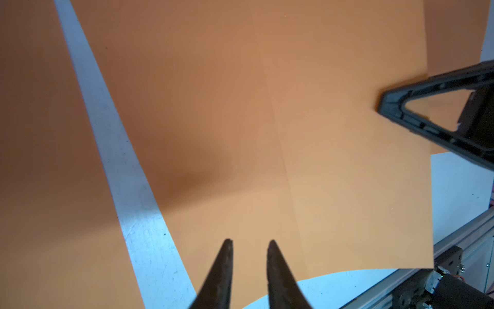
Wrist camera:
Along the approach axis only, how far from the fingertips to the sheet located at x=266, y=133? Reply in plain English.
About 6.7 cm.

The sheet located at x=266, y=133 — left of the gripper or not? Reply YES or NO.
NO

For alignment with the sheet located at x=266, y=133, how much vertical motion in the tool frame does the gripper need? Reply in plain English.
I'd say 3.8 cm up.

